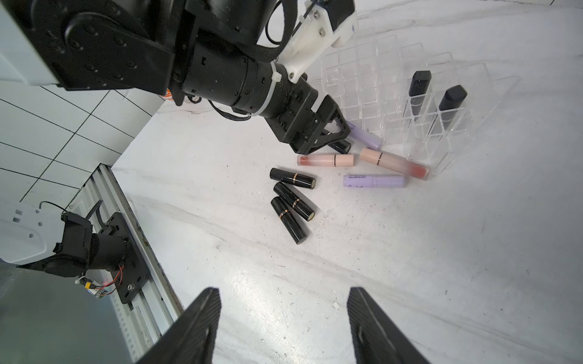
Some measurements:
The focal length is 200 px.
Relative to the gripper, how far over to the left or right is the lilac tube at x=393, y=181, in mm? No need to be exact. Tell me briefly.
Answer:
Just about 154 mm right.
In the direction the gripper is pointing, how far off is the lilac tube at x=393, y=181, in mm? No need to be exact. Tell me briefly.
Answer:
Estimated 196 mm.
